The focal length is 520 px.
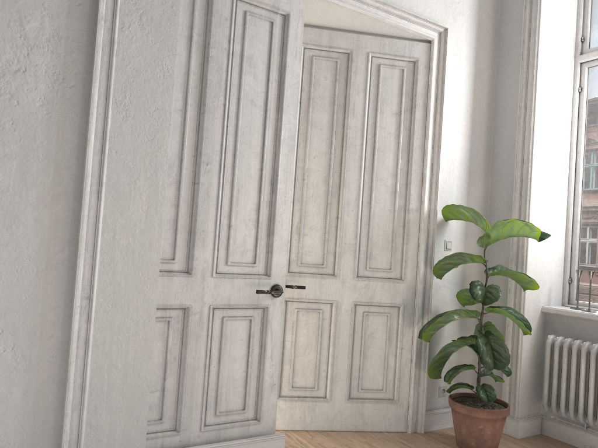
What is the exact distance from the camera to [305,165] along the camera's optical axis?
11.8 ft

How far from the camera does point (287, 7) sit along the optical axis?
10.3 feet

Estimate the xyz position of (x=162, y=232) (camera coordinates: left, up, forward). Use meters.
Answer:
(0.73, -0.02, 2.76)

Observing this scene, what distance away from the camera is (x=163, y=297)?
2747mm

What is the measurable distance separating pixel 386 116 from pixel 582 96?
1615 mm

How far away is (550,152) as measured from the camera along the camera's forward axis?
3.91m

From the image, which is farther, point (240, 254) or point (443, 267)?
point (443, 267)

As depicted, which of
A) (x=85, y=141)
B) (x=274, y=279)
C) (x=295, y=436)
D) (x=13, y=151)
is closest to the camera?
(x=13, y=151)

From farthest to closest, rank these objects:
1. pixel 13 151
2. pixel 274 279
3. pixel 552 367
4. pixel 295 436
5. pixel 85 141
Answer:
1. pixel 552 367
2. pixel 295 436
3. pixel 274 279
4. pixel 85 141
5. pixel 13 151

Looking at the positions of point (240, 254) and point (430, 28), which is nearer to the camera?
point (240, 254)

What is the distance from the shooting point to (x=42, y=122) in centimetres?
242

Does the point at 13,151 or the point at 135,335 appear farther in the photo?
the point at 135,335

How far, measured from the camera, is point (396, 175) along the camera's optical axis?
12.2 feet

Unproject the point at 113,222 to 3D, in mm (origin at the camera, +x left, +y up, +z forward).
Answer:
(930, 30, 2590)

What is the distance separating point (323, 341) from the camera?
3.61 m

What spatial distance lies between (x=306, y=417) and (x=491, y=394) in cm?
123

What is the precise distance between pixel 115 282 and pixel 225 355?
77 cm

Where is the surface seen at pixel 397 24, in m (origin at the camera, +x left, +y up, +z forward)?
(-0.68, 1.40, 3.55)

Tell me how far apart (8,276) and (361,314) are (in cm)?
222

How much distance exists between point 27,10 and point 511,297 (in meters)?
3.51

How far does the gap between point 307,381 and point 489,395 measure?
46.9 inches

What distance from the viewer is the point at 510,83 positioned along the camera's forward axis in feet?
13.2

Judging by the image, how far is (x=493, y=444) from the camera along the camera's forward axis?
11.0 ft
